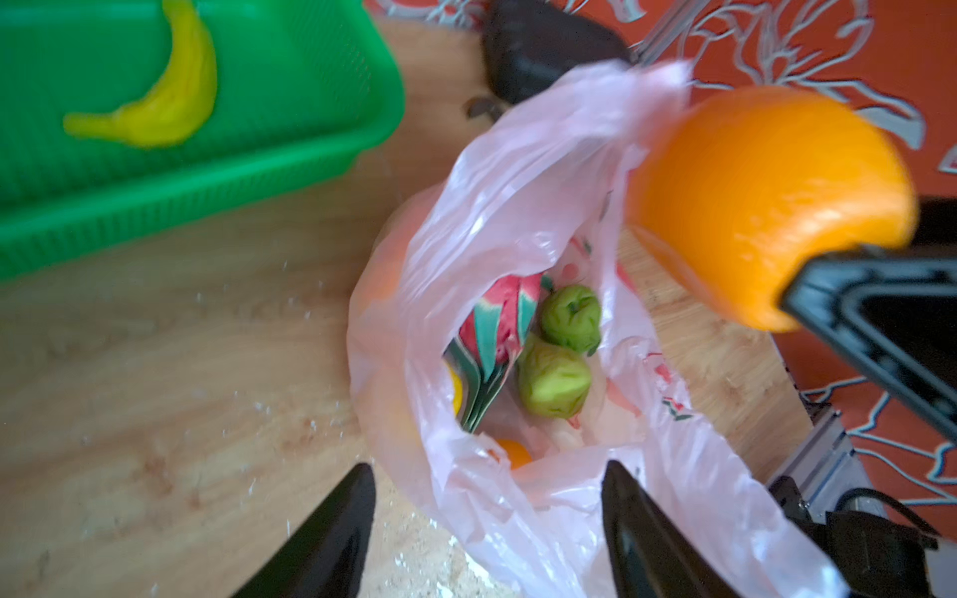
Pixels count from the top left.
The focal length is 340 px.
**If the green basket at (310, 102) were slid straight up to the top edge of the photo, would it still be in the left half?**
yes

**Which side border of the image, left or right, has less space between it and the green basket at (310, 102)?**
left

